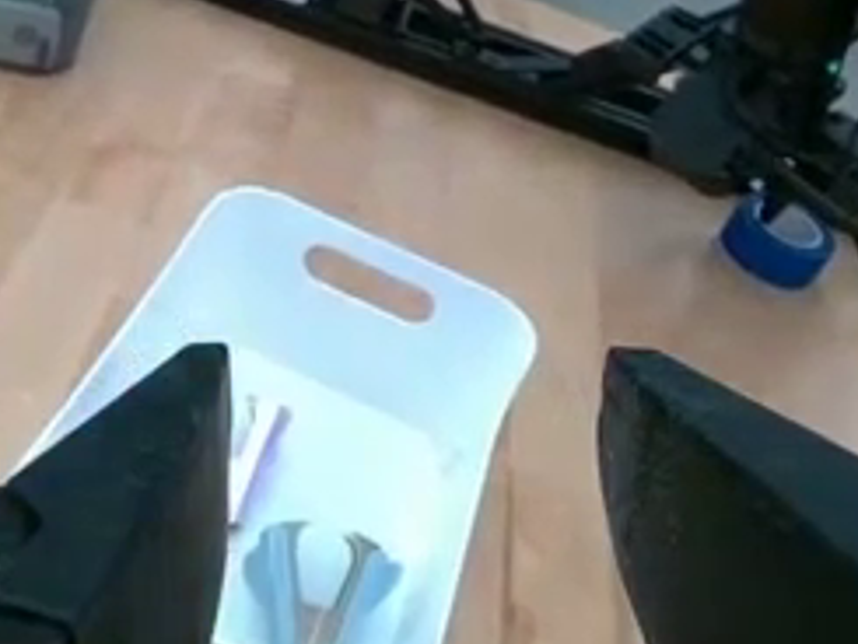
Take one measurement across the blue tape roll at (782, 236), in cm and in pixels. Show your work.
True size: about 5.8 cm
Edge pixels: (734, 213), (817, 271)
Size in pixels = sqrt((817 - 734)^2 + (271 - 213)^2) = 101 px
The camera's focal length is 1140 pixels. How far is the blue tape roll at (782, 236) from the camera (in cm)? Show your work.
Depth = focal length * true size / size in pixels = 1140 * 5.8 / 101 = 65.5 cm
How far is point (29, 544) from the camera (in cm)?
6.7
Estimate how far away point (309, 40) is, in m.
0.741
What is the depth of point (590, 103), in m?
0.742
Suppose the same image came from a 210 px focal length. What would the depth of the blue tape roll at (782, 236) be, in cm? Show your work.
Depth = focal length * true size / size in pixels = 210 * 5.8 / 101 = 12.1 cm
